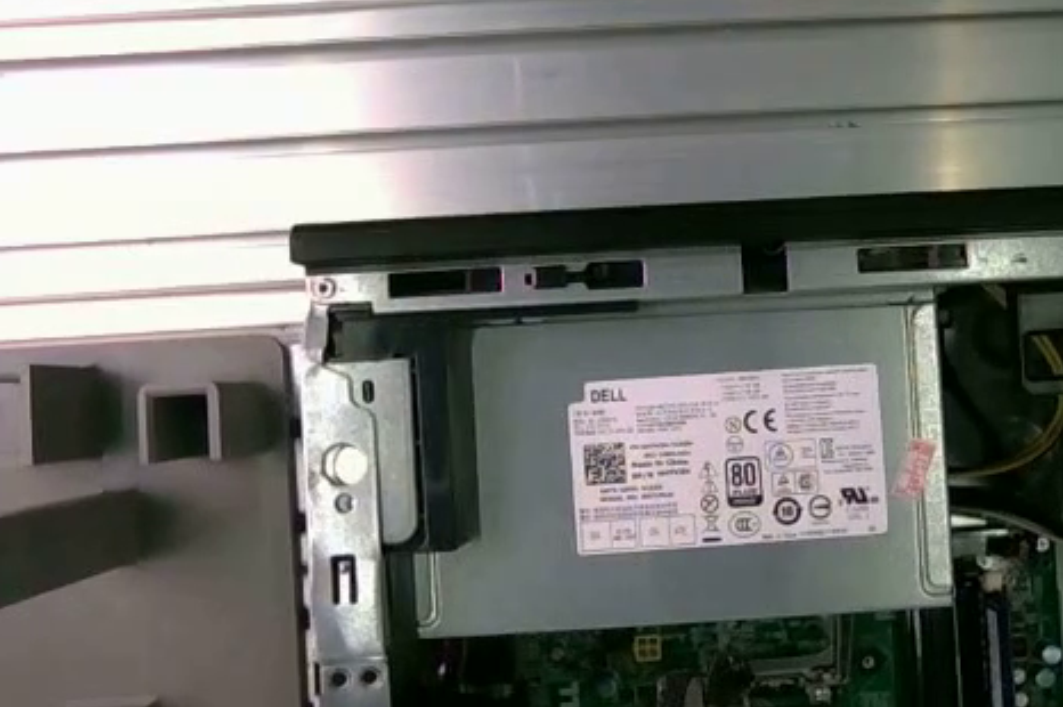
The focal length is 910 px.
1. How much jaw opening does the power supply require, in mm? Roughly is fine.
My estimate is 76 millimetres.
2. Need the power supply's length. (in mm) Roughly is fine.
I'd say 112 millimetres.
